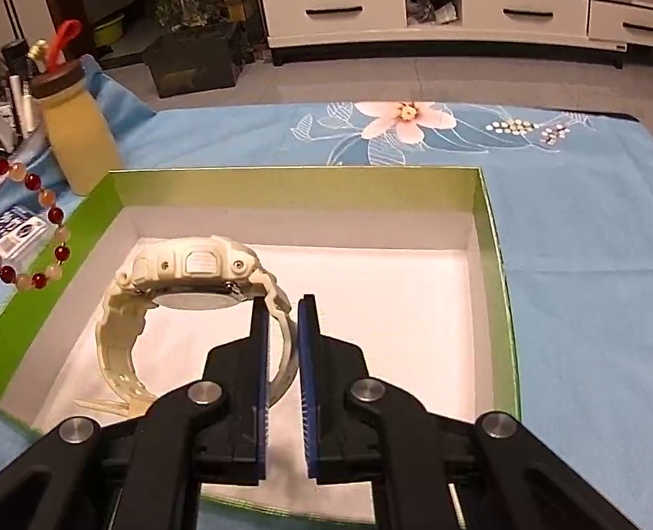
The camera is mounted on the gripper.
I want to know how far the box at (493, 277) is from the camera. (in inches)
8.0

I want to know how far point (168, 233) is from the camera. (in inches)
13.1

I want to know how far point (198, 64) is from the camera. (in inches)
61.5

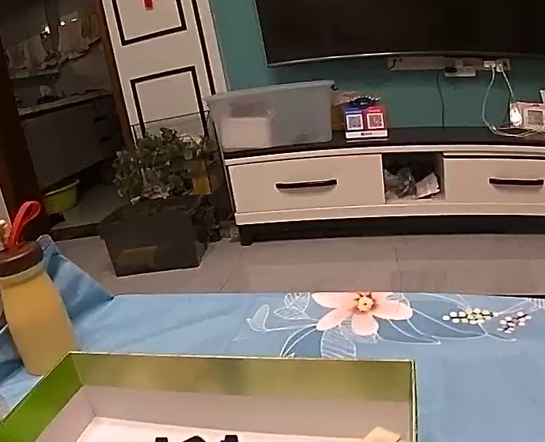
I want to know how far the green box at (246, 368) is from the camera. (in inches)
12.8

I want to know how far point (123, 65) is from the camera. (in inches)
83.7

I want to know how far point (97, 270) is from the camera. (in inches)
79.1

